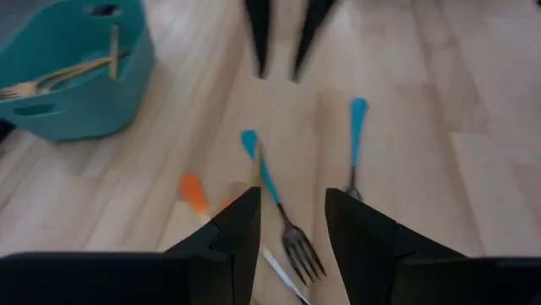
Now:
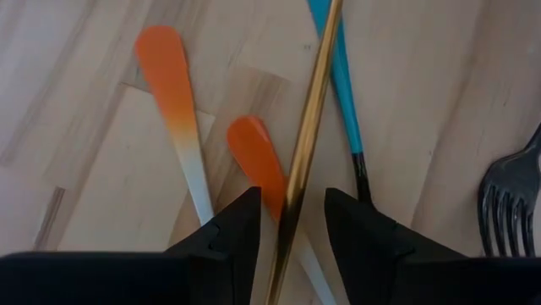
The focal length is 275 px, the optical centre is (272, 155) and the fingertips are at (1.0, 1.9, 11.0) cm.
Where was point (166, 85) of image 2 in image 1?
[193, 196]
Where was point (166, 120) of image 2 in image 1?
[193, 209]
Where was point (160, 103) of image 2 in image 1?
[190, 203]
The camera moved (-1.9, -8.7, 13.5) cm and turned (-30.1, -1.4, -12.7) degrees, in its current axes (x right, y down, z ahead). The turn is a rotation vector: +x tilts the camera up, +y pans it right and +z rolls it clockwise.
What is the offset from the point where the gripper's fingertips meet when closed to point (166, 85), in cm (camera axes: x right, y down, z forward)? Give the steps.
In image 1: (193, 196)
Lens distortion: small
Without the rotation = (193, 196) rotated by (30.1, 1.4, 12.7) degrees = (204, 28)
Shift in y = 28 - 85 = -57 px
Pixels from centre = 28 - 155 = -127 px
Depth = (focal length * move down - pixels from centre * move ahead) / shift = (275 * (-8.7) - (-127) * 13.5) / (-57) = (-2392.5 - (-1714.5)) / (-57) = -678 / (-57) = 11.9 cm
Right of the camera = (x - centre x) * depth / focal length = (166 - 272) * 11.9 / 275 = -4.6 cm
Down from the camera = (y - centre y) * depth / focal length = (85 - 155) * 11.9 / 275 = -3.0 cm
From the fingertips = (right, down, depth) - fingertips = (-4.6, -3.0, 11.9) - (1.0, 1.9, 11.0) = (-5.6, -4.9, 0.9) cm
Is that point where the fingertips would close? no
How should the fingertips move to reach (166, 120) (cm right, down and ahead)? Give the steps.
In image 1: (193, 209)
Lens distortion: small
Without the rotation = (193, 209) rotated by (30.1, 1.4, 12.7) degrees = (203, 42)
Shift in y = 42 - 120 = -78 px
Pixels from centre = 42 - 155 = -113 px
Depth = (focal length * move down - pixels from centre * move ahead) / shift = (275 * (-8.7) - (-113) * 13.5) / (-78) = (-2392.5 - (-1525.5)) / (-78) = -867 / (-78) = 11.1 cm
Right of the camera = (x - centre x) * depth / focal length = (166 - 272) * 11.1 / 275 = -4.3 cm
Down from the camera = (y - centre y) * depth / focal length = (120 - 155) * 11.1 / 275 = -1.4 cm
From the fingertips = (right, down, depth) - fingertips = (-4.3, -1.4, 11.1) - (1.0, 1.9, 11.0) = (-5.3, -3.3, 0.1) cm
Is that point where the fingertips would close? no
